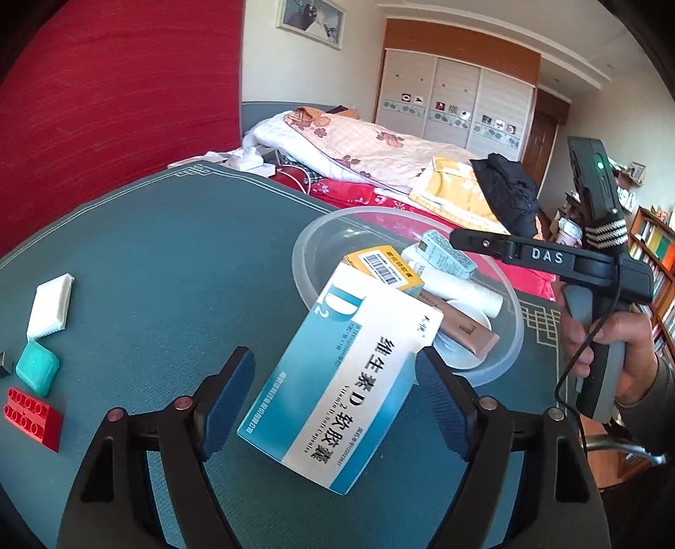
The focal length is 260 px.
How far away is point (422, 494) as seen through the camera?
0.370ft

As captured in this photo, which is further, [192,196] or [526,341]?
[192,196]

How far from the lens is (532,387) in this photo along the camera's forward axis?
16.5 cm

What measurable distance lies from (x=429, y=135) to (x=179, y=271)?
3971 millimetres

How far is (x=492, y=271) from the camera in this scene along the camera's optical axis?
25.0 centimetres

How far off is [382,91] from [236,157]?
3.507 m

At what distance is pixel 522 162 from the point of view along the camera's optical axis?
263.7cm

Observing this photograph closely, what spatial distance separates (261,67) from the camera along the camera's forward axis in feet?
4.720

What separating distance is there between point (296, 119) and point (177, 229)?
57.70 inches

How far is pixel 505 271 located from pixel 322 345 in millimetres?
1244

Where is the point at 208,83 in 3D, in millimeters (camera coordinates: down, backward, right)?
(-1075, -979, -666)

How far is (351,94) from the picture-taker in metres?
2.616

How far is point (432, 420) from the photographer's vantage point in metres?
0.149

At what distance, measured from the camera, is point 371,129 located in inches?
58.05

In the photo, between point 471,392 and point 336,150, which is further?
point 336,150

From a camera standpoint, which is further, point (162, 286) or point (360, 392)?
point (162, 286)

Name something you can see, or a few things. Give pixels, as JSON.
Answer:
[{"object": "clear plastic bowl", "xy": [304, 253]}]

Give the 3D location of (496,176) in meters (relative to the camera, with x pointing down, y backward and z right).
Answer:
(-0.560, -1.085, 0.874)
